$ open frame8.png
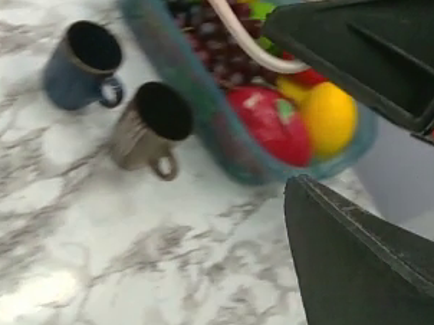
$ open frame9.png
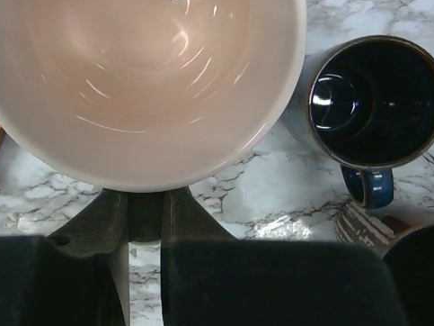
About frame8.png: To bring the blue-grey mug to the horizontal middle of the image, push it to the right.
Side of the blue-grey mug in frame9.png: right.
